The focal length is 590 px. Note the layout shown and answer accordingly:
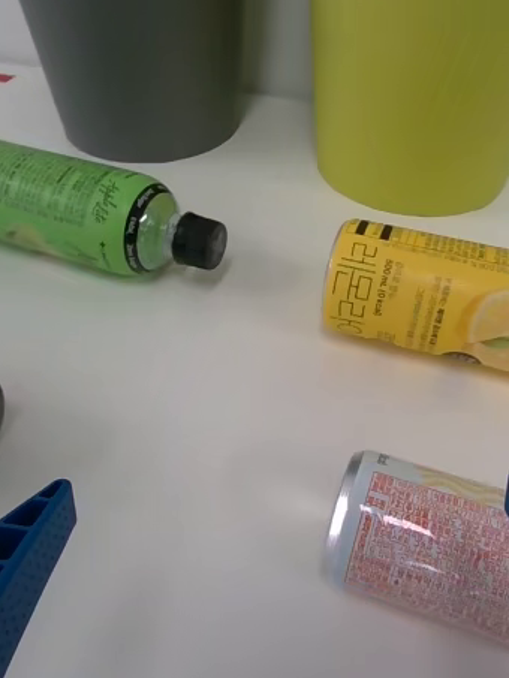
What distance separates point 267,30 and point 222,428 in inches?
16.28

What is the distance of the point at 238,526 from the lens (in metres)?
0.261

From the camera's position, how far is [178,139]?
0.482m

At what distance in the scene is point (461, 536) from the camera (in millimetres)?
201

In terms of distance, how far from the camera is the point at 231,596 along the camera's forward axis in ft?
0.786

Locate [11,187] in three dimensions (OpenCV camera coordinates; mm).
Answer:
(-147, -92, 360)

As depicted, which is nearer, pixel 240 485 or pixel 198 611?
pixel 198 611

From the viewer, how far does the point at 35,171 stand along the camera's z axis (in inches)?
14.18

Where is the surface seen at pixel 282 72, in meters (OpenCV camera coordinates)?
(0.027, -0.261, 0.565)

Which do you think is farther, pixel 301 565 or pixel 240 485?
pixel 240 485

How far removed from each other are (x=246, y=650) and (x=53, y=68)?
0.428 metres

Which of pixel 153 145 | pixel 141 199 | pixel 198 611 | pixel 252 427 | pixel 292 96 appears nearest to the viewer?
pixel 198 611

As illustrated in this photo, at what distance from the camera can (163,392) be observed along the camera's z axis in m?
0.315

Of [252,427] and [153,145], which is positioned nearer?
[252,427]

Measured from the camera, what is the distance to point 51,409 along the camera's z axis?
309 mm

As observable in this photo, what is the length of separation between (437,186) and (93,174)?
236mm

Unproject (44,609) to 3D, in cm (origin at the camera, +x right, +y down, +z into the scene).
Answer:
(-8.2, 10.6, 23.8)

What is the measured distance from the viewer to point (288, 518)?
10.35 inches

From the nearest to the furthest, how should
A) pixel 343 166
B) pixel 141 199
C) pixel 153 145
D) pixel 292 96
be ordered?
pixel 141 199 < pixel 343 166 < pixel 153 145 < pixel 292 96

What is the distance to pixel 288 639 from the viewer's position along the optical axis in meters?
0.228

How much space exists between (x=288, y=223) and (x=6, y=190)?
0.186m

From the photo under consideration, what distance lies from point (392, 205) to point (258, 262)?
0.118 metres

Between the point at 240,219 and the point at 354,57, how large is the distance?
135mm
